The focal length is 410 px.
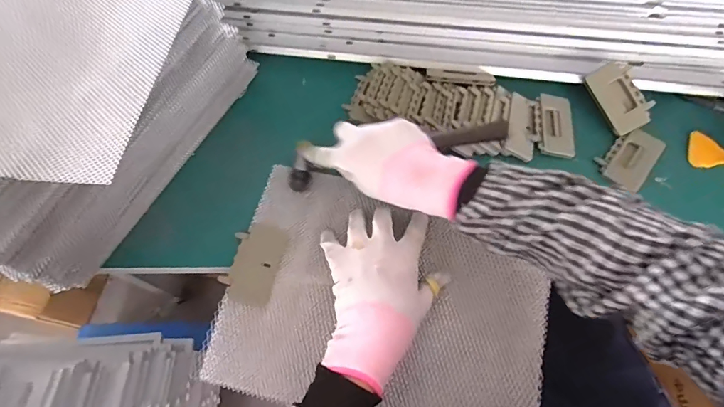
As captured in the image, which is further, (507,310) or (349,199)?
(349,199)

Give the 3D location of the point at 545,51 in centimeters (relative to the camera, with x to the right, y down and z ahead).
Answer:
(24.2, -20.0, 54.2)

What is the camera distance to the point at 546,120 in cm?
51.7

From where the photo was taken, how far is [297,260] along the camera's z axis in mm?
458

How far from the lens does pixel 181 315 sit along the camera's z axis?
46.56 inches

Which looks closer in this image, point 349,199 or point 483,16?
point 349,199

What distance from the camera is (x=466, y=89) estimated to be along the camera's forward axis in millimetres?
522

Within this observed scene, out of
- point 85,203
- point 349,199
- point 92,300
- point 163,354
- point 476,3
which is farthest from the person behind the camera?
point 92,300

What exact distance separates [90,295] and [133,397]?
801 mm

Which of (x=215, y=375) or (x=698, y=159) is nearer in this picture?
(x=215, y=375)

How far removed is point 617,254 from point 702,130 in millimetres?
345

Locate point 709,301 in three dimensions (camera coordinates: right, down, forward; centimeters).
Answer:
(21.6, 6.1, 25.6)

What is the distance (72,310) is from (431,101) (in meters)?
1.11

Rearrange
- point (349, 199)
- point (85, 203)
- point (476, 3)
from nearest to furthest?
1. point (85, 203)
2. point (349, 199)
3. point (476, 3)

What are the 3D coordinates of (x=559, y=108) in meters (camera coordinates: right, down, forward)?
(0.251, -0.121, 0.522)

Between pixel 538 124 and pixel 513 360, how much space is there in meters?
0.28

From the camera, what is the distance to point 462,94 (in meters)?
0.52

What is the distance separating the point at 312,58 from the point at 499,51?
253 millimetres

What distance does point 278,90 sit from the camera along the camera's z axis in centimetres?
56.2

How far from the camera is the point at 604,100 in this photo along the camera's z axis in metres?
0.52

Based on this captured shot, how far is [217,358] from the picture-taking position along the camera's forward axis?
16.54 inches

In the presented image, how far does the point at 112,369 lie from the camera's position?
0.46m

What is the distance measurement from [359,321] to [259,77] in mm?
363
